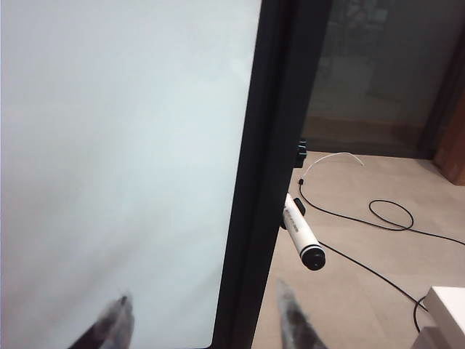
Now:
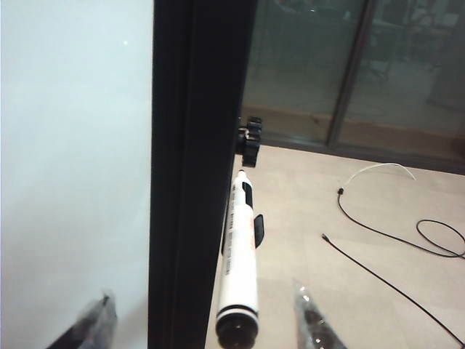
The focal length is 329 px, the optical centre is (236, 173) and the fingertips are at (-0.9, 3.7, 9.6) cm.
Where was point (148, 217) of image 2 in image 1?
[232, 205]
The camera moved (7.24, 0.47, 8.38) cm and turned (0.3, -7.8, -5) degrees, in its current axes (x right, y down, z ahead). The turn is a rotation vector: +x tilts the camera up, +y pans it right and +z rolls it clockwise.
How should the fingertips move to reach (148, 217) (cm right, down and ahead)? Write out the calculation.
Same point in image 1: (232, 205)
Lens distortion: small
With the camera's turn undone = (232, 205) rotated by (-0.3, 7.8, 5) degrees = (274, 208)
Shift in x = 274 - 148 = 126 px
Pixels from centre = 274 - 236 = 38 px
Depth = (focal length * move right - pixels from centre * move ahead) / shift = (329 * 7.24 - 38 * 8.38) / 126 = (2381.96 - 318.44) / 126 = 2063.52 / 126 = 16.4 cm
Right of the camera = (x - centre x) * depth / focal length = (148 - 236) * 16.4 / 329 = -4.4 cm
Down from the camera = (y - centre y) * depth / focal length = (217 - 173) * 16.4 / 329 = 2.2 cm
From the fingertips = (right, down, depth) - fingertips = (-4.4, 2.2, 16.4) - (-0.9, 3.7, 9.6) = (-3.5, -1.5, 6.8) cm
Between the fingers? no
